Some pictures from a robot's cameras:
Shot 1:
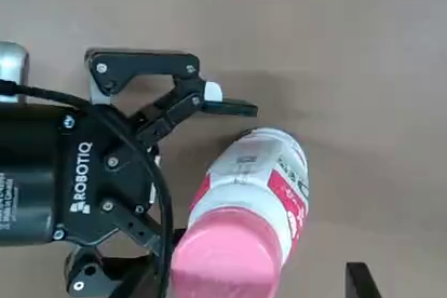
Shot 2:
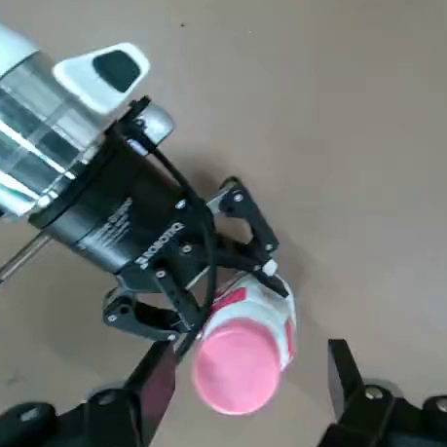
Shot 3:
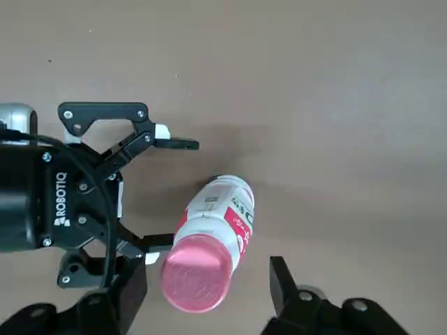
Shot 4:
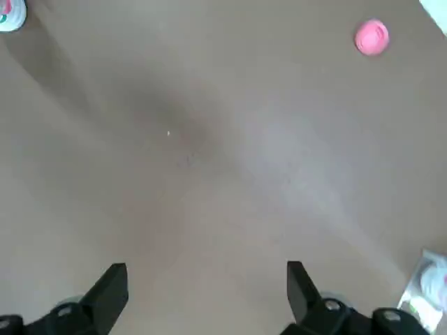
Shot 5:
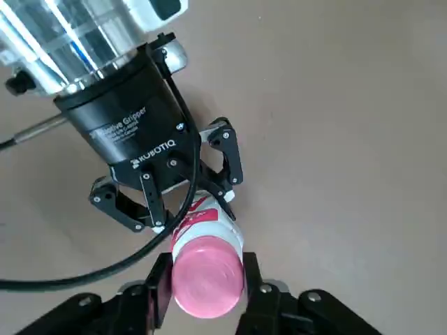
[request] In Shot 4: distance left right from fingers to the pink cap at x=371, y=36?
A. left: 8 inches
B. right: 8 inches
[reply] B. right: 8 inches
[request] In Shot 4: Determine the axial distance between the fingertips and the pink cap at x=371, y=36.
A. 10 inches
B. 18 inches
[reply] A. 10 inches
